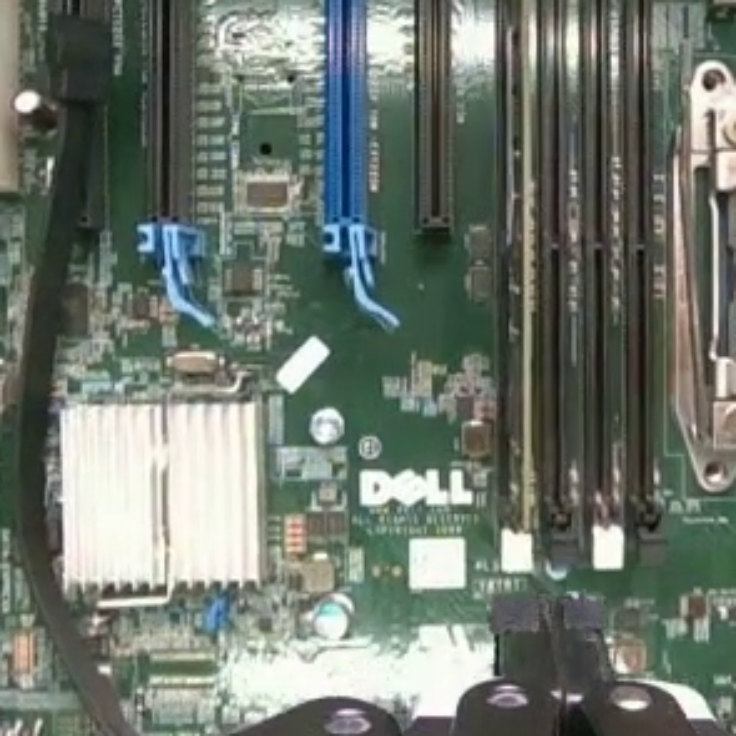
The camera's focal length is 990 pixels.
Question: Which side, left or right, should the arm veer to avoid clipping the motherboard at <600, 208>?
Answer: Left

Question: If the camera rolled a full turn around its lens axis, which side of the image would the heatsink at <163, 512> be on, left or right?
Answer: Left

